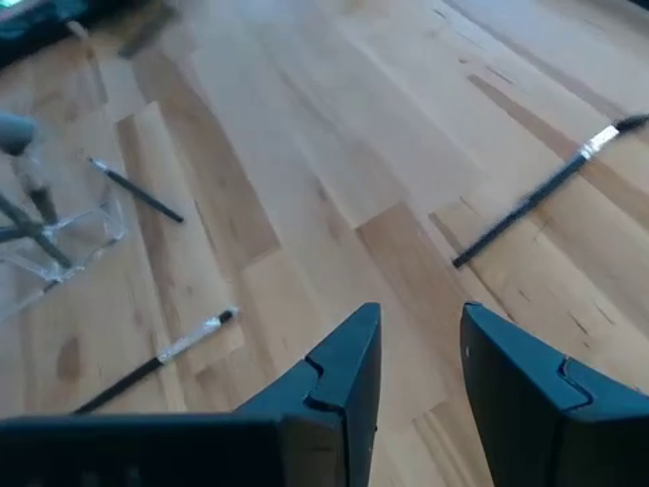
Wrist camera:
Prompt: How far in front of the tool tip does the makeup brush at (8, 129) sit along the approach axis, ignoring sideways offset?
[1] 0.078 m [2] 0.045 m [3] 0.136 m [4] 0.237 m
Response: 3

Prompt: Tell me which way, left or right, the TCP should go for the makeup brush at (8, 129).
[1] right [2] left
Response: 2

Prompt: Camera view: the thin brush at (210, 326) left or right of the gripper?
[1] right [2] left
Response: 2

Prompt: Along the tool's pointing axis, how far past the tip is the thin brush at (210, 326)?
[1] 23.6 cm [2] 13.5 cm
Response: 2

